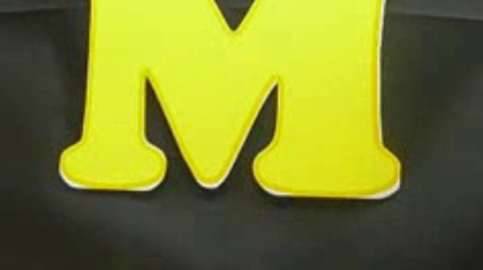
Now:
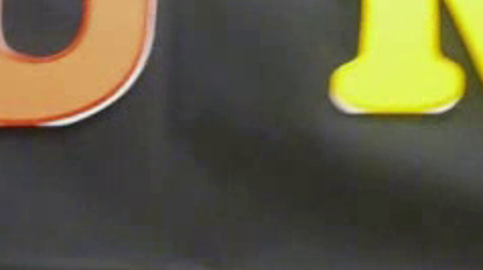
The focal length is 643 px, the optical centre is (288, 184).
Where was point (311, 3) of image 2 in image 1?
[50, 90]
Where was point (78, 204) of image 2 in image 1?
out of view
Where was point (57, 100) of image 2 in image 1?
out of view
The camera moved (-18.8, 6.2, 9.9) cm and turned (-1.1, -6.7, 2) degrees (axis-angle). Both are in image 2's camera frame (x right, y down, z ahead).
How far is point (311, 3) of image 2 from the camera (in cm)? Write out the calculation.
Same point in image 1: (50, 90)
Lens distortion: too large to triangulate
Estimated depth ≈ 51.4 cm
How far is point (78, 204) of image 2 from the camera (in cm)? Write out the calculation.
Same point in image 1: out of view, so can't triangulate
Estimated depth ≈ 55.5 cm
